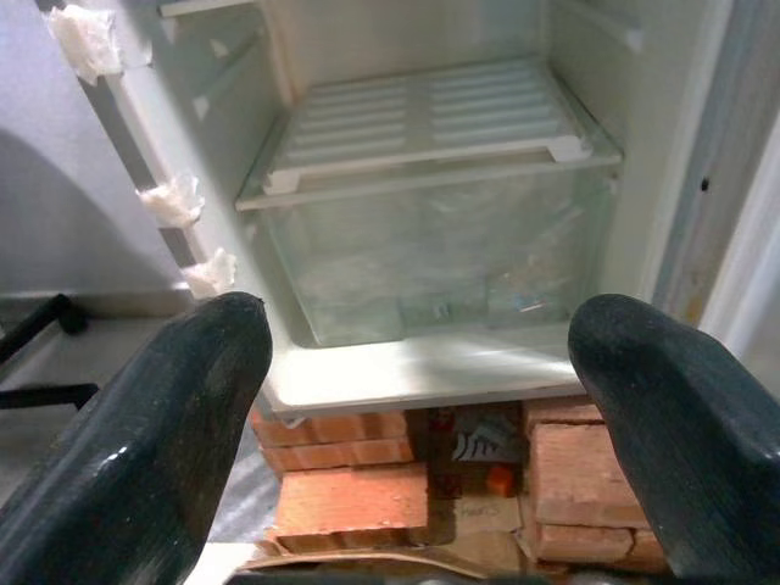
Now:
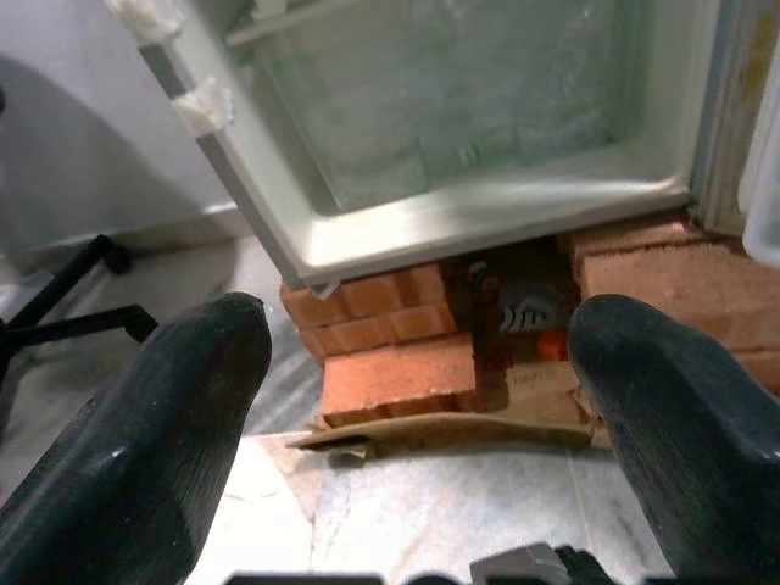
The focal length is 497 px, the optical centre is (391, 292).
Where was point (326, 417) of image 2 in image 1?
[278, 537]
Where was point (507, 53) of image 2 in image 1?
[487, 244]
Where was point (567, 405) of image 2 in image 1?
[508, 547]
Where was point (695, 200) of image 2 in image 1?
hidden
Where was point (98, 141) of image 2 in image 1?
[75, 212]
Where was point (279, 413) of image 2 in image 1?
[229, 521]
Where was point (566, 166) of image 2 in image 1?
[527, 336]
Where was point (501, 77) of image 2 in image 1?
[479, 260]
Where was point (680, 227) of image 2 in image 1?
hidden
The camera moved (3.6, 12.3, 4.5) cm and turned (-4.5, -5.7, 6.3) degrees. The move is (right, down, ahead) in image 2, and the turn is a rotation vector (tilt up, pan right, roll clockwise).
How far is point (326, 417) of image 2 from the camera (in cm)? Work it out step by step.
In image 1: (278, 537)
Lens distortion: small
With the camera's turn undone = (278, 537) rotated by (4.5, 5.7, -6.3) degrees = (356, 495)
Shift in y = 495 - 417 = 78 px
Pixels from centre = 495 - 292 = 203 px
Depth = (focal length * move down - pixels from centre * move ahead) / shift = (497 * 12.3 - 203 * 4.5) / 78 = (6113.1 - 913.5) / 78 = 5199.6 / 78 = 66.7 cm
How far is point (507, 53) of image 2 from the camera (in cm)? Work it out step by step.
In image 1: (487, 244)
Lens distortion: small
With the camera's turn undone = (487, 244) rotated by (4.5, 5.7, -6.3) degrees = (533, 189)
Shift in y = 189 - 53 = 136 px
Pixels from centre = 189 - 292 = -103 px
Depth = (focal length * move down - pixels from centre * move ahead) / shift = (497 * 12.3 - (-103) * 4.5) / 136 = (6113.1 - (-463.5)) / 136 = 6576.6 / 136 = 48.4 cm
